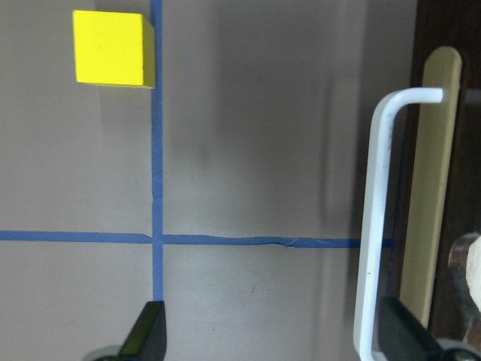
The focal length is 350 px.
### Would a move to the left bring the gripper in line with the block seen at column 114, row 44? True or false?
True

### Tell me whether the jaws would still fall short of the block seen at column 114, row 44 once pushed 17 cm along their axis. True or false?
False

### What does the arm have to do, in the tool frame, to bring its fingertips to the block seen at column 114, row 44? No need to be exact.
11 cm to the left, 15 cm up, 11 cm forward

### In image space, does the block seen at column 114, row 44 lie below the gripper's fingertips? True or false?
False

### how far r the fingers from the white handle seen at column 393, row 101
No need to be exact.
12 cm

